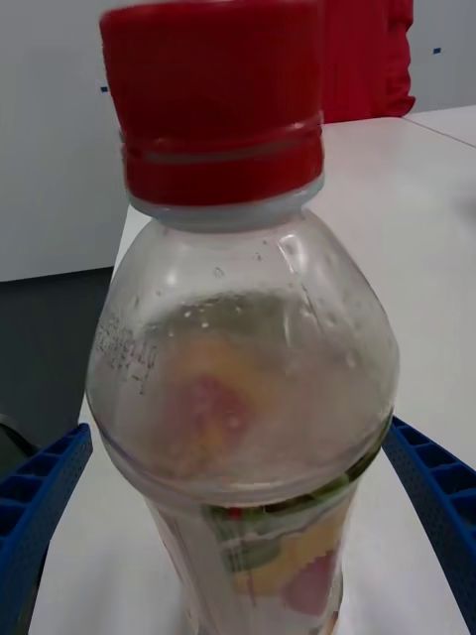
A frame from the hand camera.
Would the surface at (333, 209) be more than 1m from the camera in this shot?
No.
Quick one: depth of the surface at (45, 223) (m)?
1.78
Quick one: depth of the surface at (451, 444) (m)?
0.23
Figure out whether the surface at (23, 215) or the surface at (148, 612) is nearer the camera.
surface at (148, 612)
